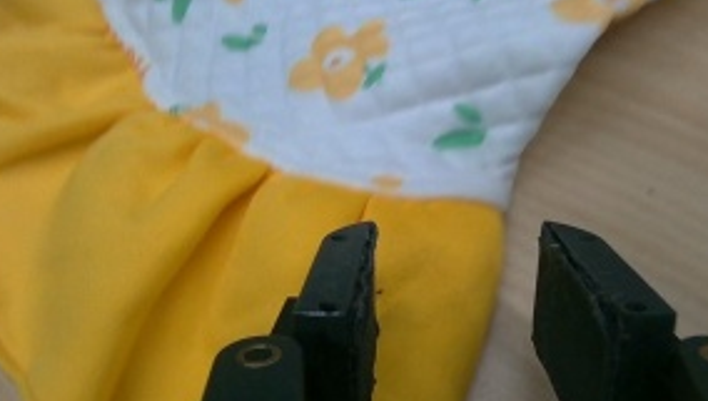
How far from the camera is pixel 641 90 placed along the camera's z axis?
154mm

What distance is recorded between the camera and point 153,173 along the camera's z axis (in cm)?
14.1

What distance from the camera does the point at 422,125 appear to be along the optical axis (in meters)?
0.135

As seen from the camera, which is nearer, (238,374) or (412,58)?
(238,374)

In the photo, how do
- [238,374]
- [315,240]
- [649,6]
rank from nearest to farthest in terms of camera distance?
1. [238,374]
2. [315,240]
3. [649,6]

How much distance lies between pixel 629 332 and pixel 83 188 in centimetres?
12.4

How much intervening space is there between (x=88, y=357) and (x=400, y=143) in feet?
0.266

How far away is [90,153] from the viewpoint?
0.147 m

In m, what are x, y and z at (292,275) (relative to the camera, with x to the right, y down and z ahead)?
(-0.013, 0.016, 0.116)

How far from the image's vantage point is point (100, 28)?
0.618 ft

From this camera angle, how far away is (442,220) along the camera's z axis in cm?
12.2

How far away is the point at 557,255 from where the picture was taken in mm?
84

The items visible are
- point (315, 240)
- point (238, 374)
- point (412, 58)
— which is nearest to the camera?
point (238, 374)

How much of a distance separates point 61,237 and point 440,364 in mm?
92

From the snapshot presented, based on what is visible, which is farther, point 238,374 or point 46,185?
point 46,185

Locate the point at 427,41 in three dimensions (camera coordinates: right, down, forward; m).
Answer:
(0.020, -0.043, 0.148)

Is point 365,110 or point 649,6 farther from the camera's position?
point 649,6

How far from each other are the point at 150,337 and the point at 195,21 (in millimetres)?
106

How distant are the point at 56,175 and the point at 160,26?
0.192ft

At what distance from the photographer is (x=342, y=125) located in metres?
0.142

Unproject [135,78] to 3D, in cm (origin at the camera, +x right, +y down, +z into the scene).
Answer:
(-6.6, -3.7, 17.5)

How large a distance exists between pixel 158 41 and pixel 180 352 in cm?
10.7

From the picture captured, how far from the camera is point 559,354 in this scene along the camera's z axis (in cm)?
8.2
